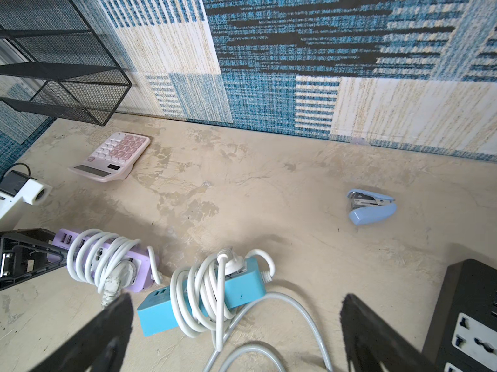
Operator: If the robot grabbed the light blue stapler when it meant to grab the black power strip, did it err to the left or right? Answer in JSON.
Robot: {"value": "left"}
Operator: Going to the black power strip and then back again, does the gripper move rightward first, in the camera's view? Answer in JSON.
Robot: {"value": "yes"}
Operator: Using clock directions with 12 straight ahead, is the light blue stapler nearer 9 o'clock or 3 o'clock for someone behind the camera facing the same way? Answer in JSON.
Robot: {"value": "3 o'clock"}
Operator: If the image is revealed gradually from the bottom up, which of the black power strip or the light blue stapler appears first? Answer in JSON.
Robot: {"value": "the black power strip"}
